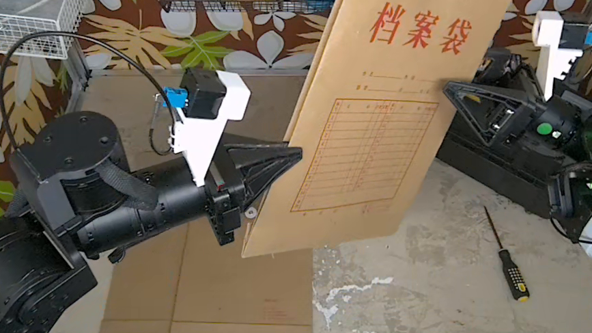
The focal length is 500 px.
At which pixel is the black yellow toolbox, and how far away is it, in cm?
(514, 168), 92.1 cm
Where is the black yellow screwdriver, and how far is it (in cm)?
(515, 280), 88.0 cm
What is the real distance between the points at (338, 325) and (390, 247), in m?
0.175
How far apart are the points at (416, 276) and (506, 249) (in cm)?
17.9
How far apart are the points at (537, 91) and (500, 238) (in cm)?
50.5
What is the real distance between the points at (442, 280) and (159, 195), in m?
0.675
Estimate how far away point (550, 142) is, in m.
0.567
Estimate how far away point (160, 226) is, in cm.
41.5
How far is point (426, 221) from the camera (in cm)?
98.1
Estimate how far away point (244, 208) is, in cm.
45.7
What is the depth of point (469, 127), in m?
0.538
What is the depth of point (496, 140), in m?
0.532
